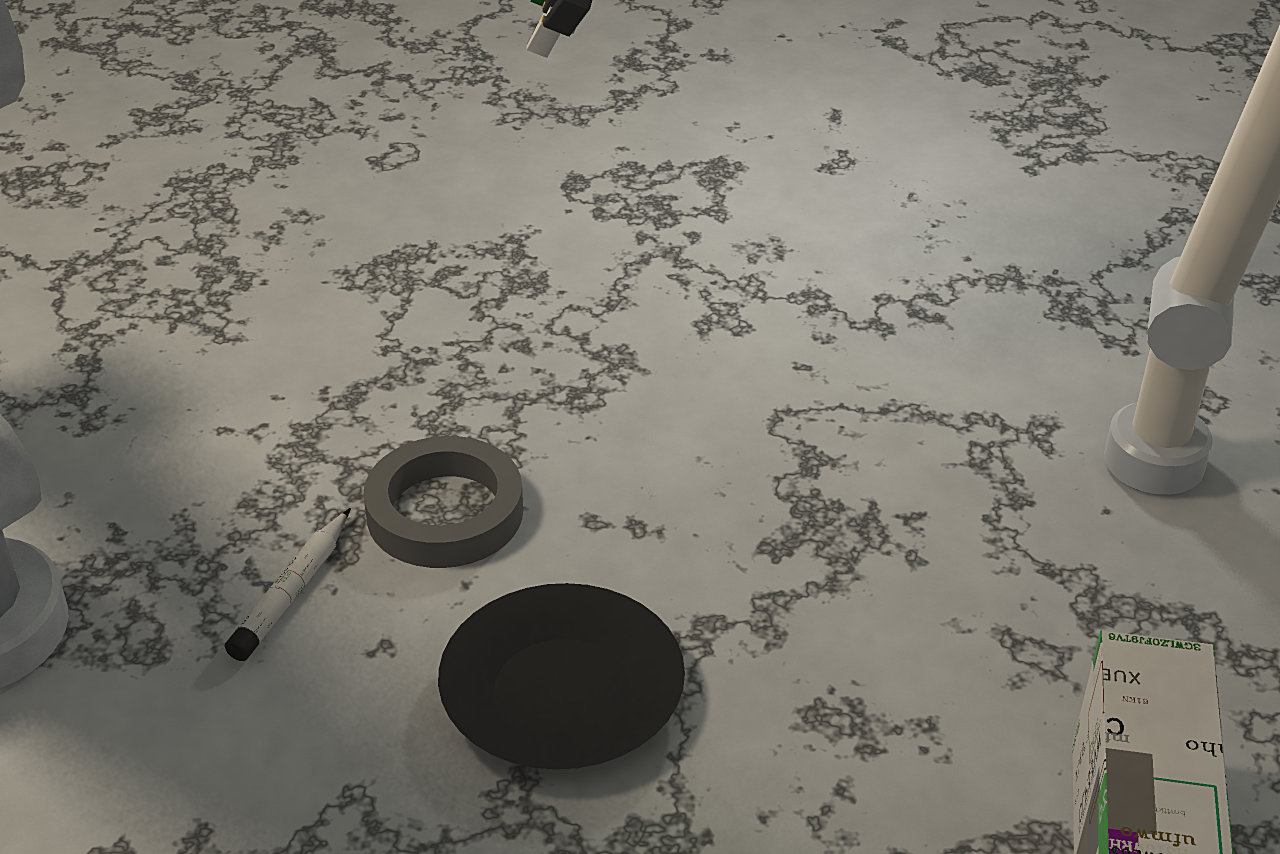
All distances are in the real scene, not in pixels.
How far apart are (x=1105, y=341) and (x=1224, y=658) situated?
1.094 ft

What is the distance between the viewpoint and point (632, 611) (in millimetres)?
1182

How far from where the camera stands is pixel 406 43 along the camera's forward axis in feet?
5.868

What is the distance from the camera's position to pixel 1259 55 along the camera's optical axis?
1775mm

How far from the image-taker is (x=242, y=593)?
1219mm

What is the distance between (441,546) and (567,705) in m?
0.154

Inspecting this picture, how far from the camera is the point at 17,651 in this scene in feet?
3.750

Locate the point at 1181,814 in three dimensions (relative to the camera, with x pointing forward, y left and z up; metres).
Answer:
(0.955, -0.284, -0.203)

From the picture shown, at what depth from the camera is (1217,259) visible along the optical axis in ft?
3.854

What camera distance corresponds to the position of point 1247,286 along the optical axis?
1.486 meters

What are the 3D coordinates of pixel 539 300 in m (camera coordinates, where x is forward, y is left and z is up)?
(1.469, 0.081, 0.102)

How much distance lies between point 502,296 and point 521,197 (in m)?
0.145

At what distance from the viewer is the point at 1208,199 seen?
1167 mm

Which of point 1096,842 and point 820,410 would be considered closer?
point 1096,842

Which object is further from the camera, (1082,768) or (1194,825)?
(1082,768)

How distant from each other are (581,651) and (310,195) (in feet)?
1.939

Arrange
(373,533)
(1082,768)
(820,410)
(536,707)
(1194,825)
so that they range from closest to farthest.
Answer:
1. (1194,825)
2. (1082,768)
3. (536,707)
4. (373,533)
5. (820,410)
